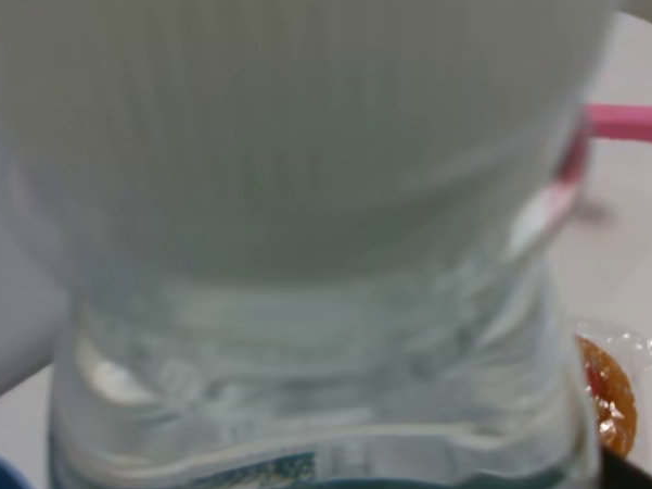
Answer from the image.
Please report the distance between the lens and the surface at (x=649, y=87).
It's roughly 54.1 cm from the lens.

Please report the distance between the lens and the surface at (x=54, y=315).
It's roughly 34.5 cm from the lens.

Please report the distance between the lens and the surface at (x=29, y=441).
It's roughly 29.6 cm from the lens.

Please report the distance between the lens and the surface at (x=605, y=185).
It's roughly 44.6 cm from the lens.

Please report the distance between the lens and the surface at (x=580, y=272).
It's roughly 38.6 cm from the lens.

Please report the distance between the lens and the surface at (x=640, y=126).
It's roughly 38.3 cm from the lens.

